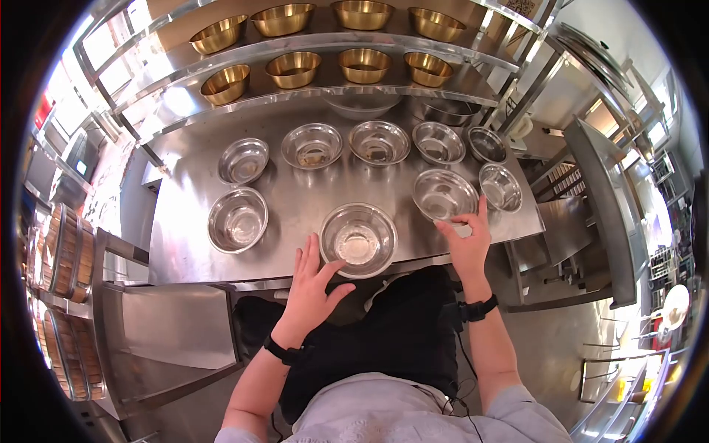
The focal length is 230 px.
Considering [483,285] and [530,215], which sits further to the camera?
[530,215]

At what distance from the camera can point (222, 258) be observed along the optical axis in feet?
1.458

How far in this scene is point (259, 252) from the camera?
0.491m

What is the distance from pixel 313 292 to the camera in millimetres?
356

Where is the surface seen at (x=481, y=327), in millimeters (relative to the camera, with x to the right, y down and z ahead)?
(219, 188, 352)

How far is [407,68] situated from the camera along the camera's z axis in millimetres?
514

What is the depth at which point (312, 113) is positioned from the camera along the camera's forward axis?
0.640 m

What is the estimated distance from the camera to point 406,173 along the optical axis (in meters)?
0.641

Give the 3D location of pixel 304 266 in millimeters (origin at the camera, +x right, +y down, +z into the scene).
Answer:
(-107, 71, 394)

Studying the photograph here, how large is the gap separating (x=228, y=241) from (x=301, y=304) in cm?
23.6

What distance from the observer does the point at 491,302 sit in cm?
35.6

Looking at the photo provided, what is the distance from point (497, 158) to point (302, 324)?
71.1cm

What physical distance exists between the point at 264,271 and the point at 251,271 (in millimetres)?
30

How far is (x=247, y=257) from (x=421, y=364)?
515mm

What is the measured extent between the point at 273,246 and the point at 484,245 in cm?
45.7

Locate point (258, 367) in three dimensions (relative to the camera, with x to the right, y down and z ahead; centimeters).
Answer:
(-17.6, 23.6, 29.7)

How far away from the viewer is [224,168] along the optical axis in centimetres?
49.7

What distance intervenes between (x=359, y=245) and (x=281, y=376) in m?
0.309

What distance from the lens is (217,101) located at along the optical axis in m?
0.422
